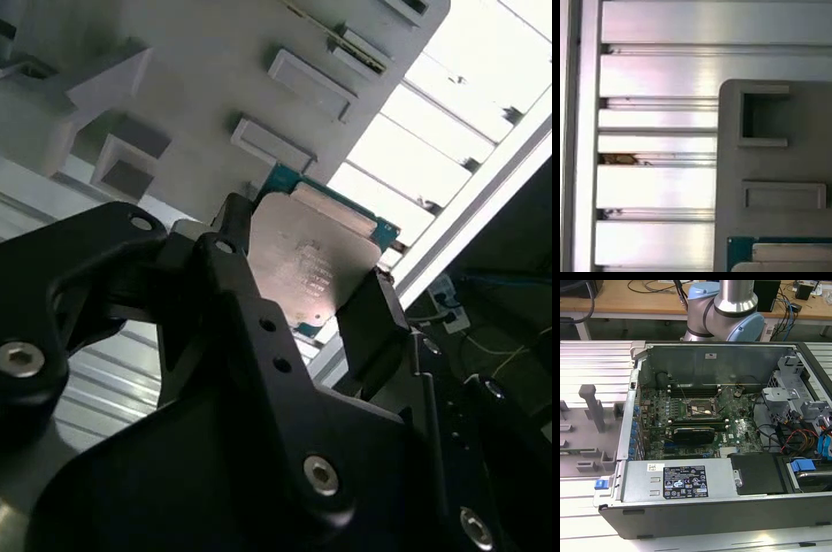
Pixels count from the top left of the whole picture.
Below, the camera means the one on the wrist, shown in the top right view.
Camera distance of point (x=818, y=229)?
12.7 inches
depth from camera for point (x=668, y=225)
13.6 inches
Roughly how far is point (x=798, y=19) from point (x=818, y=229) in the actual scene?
5.9 inches
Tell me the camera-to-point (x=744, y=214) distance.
12.9 inches
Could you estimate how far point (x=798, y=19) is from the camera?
13.1 inches
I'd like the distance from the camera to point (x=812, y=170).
12.7 inches
